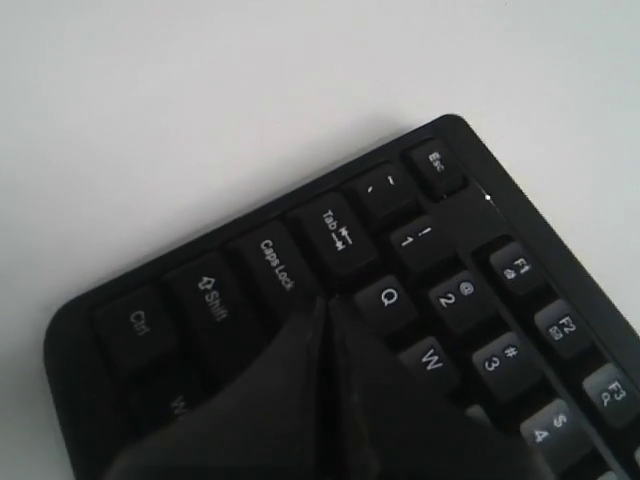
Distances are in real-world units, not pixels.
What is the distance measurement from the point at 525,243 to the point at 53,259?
5.44 inches

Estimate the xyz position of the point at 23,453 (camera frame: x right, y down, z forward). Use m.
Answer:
(-0.076, 0.060, 0.128)

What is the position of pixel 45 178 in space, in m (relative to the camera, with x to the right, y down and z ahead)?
(-0.087, -0.013, 0.157)

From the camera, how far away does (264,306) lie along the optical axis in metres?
0.130

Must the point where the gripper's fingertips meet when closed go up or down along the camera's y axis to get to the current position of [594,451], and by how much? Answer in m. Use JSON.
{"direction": "down", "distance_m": 0.022}

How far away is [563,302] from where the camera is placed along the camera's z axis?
0.135m

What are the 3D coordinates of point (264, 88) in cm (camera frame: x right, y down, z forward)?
(-2.0, -4.8, 17.8)

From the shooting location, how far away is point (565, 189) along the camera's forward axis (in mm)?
172

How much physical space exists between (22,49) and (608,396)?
0.212m

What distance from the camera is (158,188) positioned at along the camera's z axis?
0.159 meters

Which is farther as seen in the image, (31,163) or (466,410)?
(31,163)

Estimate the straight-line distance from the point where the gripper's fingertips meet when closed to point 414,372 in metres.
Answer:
0.024

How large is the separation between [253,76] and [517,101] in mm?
98

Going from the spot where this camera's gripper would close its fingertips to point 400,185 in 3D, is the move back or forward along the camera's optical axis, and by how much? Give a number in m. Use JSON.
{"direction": "forward", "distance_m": 0.026}

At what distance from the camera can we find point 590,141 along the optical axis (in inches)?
7.12

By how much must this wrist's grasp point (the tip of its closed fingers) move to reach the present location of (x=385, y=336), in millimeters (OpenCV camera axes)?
(16, -3, 9)

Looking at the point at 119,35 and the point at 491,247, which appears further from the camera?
the point at 119,35

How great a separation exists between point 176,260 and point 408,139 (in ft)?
0.260

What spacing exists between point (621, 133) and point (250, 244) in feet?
0.472

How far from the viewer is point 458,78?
0.187 meters

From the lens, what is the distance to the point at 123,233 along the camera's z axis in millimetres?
152

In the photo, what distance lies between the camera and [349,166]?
15.1 cm

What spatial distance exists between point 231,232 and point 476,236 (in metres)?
0.070

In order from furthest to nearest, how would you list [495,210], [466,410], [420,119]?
[420,119], [495,210], [466,410]

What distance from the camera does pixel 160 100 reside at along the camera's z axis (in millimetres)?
172

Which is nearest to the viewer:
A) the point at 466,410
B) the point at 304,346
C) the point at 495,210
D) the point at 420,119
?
the point at 304,346
